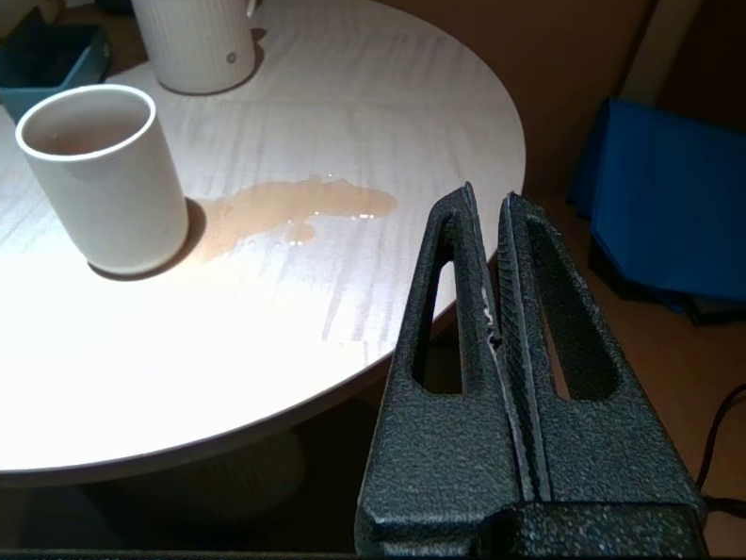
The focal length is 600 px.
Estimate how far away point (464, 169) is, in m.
0.47
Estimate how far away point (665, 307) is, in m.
0.75
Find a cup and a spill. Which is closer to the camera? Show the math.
Cup: pixel (90, 135), depth ≈ 37.1 cm
Spill: pixel (270, 205), depth ≈ 43.9 cm
Comparison: 37.1 < 43.9
Answer: cup
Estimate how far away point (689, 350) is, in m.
0.71
